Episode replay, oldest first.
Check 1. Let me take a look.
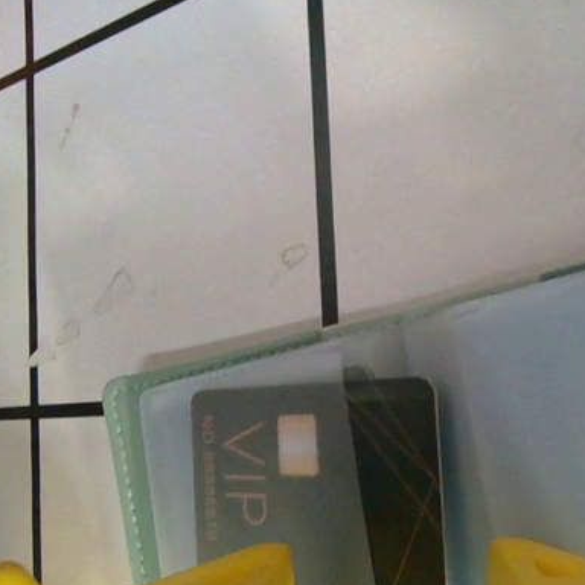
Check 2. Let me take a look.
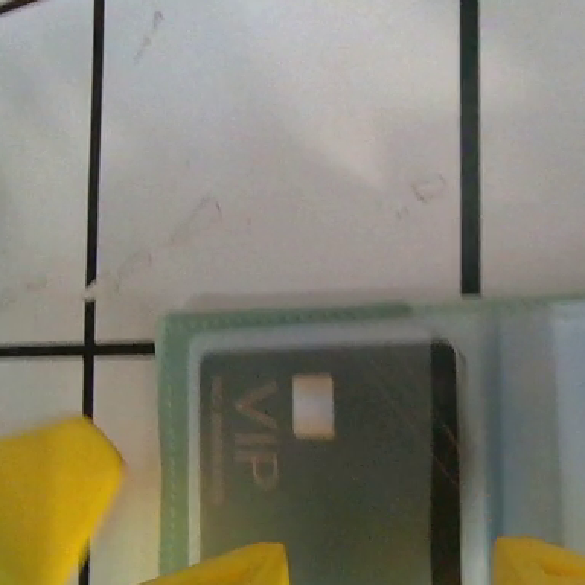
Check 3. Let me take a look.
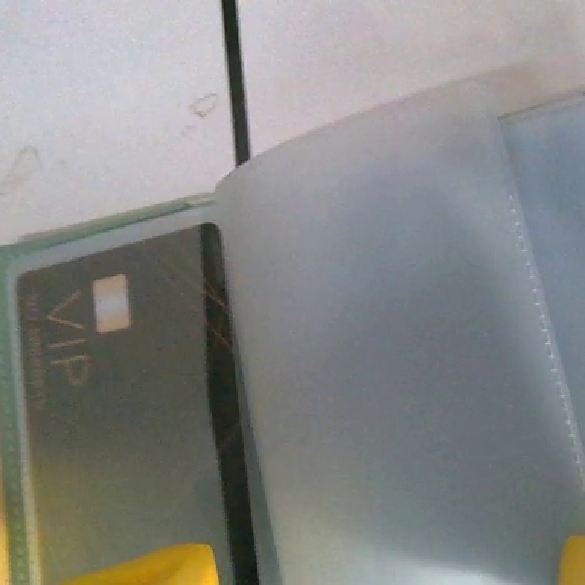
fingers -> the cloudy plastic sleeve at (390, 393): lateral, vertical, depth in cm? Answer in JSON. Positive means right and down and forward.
{"right_cm": 0.0, "down_cm": -2.4, "forward_cm": 1.4}
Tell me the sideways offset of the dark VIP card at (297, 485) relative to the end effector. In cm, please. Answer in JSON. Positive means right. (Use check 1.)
{"right_cm": -1.6}
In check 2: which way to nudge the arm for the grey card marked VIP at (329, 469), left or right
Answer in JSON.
{"estimate": "left"}
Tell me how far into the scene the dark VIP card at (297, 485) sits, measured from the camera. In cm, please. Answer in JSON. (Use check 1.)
{"estimate_cm": 10.9}
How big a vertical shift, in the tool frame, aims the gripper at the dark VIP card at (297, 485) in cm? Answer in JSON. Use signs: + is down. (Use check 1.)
{"down_cm": -0.2}
